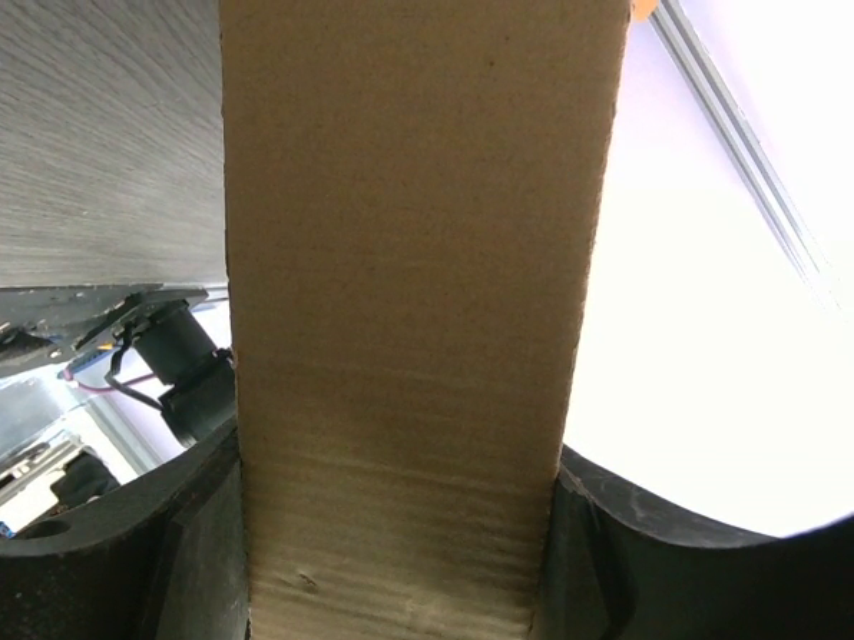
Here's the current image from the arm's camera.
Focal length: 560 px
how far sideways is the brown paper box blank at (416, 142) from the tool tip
Right: 0.6 centimetres.
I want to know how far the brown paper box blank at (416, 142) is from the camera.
Approx. 7.4 centimetres.
